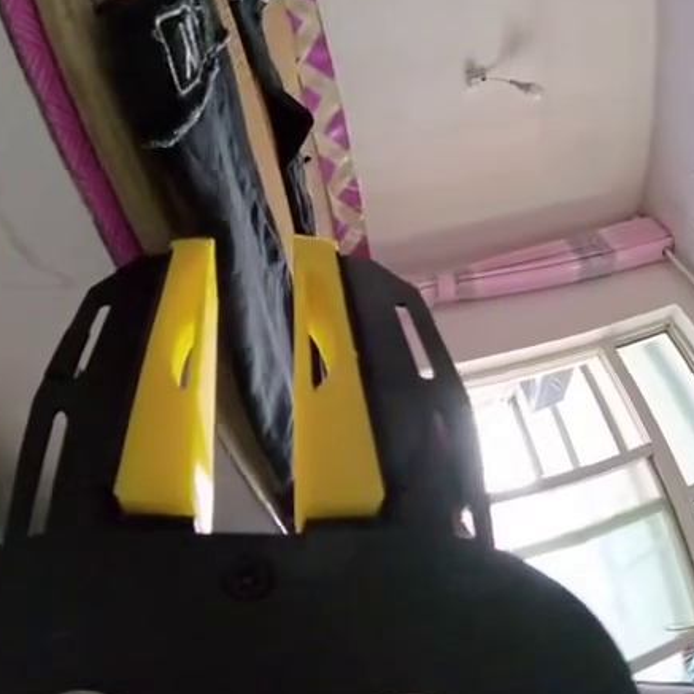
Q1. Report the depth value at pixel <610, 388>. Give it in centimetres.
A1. Approx. 310.6 cm

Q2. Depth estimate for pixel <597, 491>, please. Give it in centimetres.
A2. Approx. 270.4 cm

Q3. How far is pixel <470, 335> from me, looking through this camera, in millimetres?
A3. Approx. 3346 mm

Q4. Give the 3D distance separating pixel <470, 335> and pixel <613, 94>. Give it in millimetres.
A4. Approx. 2127 mm

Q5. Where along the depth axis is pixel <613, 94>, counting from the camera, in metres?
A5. Approx. 2.756 m

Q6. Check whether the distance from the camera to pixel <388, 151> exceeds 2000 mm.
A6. Yes

